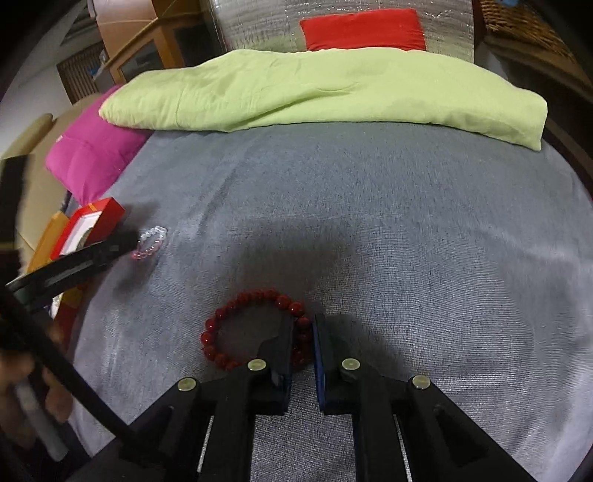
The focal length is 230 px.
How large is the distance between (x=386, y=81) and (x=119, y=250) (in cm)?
37.9

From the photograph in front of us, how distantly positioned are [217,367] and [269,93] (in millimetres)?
347

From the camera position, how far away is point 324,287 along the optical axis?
138 millimetres

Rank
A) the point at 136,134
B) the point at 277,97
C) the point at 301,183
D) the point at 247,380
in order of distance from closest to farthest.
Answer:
the point at 247,380
the point at 301,183
the point at 277,97
the point at 136,134

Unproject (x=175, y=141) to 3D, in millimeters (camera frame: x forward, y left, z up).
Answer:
(364, 254, 244)

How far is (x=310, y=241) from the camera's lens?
0.523ft

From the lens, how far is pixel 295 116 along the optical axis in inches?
11.08

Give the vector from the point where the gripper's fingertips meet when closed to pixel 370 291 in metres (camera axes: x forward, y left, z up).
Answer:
(0.001, -0.040, 0.019)

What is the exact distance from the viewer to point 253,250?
6.52 inches

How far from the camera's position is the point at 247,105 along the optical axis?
11.02 inches

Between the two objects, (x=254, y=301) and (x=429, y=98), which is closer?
(x=254, y=301)

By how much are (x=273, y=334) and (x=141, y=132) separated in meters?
0.560

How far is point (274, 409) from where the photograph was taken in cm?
6.3

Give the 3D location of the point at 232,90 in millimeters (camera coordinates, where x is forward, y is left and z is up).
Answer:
(281, 109, 276)

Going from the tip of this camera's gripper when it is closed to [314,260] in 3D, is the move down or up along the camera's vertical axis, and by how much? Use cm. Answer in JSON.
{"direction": "up", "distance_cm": 3.7}

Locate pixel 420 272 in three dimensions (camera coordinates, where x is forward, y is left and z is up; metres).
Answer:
(0.130, -0.075, -0.007)

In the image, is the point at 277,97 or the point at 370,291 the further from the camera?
the point at 277,97

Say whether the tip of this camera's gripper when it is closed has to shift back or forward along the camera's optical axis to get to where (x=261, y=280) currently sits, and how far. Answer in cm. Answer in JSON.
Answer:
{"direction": "forward", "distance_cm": 2.1}

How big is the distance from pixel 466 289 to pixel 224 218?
0.198 metres

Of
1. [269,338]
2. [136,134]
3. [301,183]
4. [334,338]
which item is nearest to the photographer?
[334,338]

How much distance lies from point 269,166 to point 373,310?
0.182m

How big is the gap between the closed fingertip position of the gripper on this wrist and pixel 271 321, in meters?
0.019

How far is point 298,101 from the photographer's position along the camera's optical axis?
0.273 m

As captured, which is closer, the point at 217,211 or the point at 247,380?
the point at 247,380

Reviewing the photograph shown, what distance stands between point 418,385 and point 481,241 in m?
0.132

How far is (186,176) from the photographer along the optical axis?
0.265 metres

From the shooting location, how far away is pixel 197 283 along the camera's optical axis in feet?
0.525
